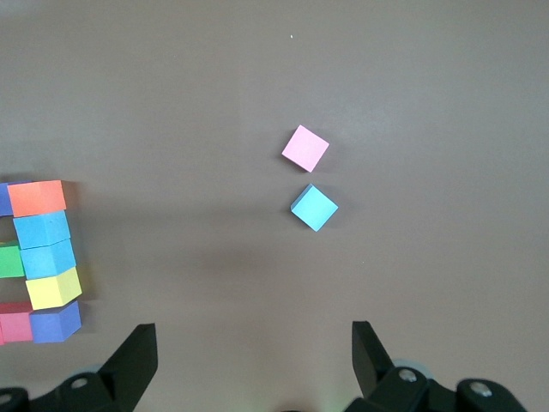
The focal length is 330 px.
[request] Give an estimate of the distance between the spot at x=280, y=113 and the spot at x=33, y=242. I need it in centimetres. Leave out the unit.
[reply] 52.0
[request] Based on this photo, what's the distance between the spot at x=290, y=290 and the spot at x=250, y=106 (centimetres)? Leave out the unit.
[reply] 37.2
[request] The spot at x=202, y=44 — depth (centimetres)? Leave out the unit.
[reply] 61.1
